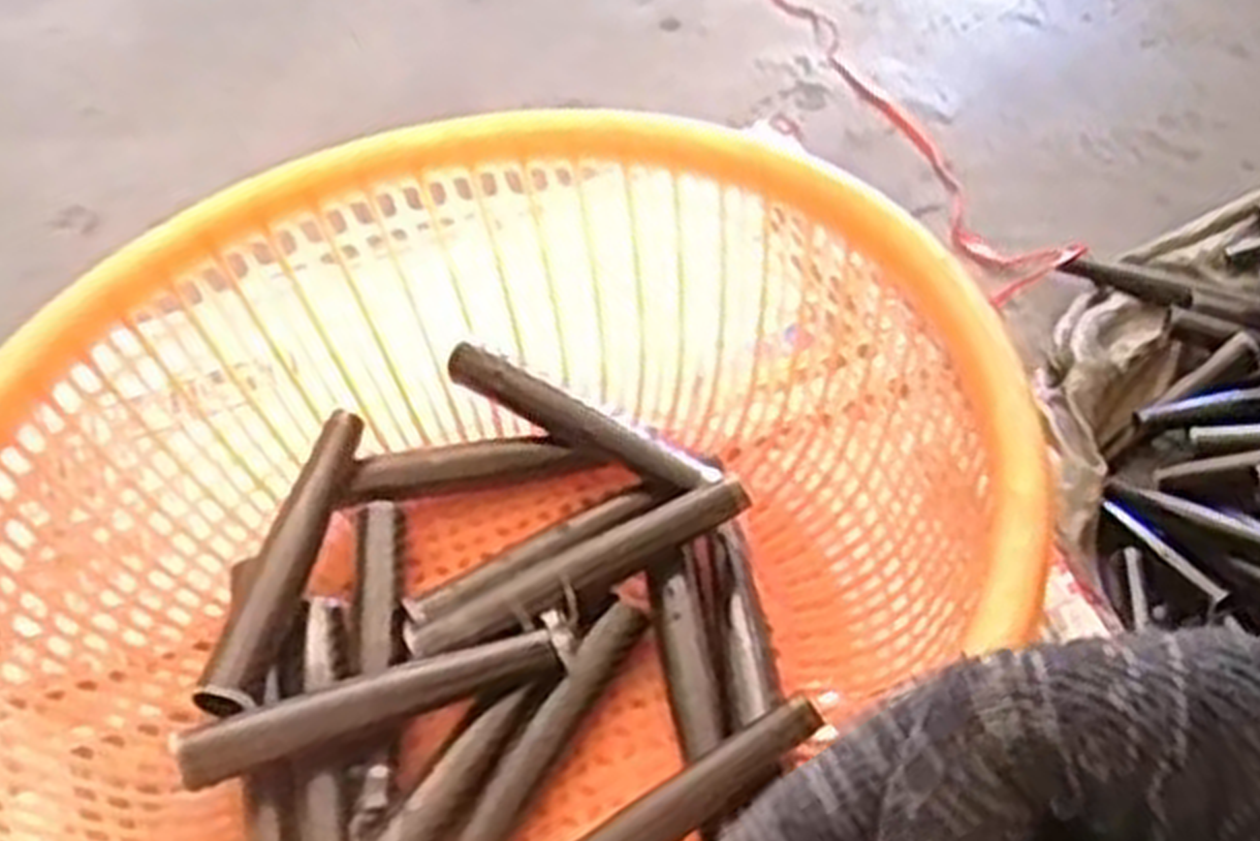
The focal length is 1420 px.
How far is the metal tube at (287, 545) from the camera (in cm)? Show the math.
Edges: (345, 409), (213, 717)
Actual span ~ 14.2 cm
Apparent span = sqrt((345 - 213)**2 + (717 - 409)**2) = 335 px
Depth = focal length * actual span / apparent span = 1420 * 14.2 / 335 = 60.2 cm
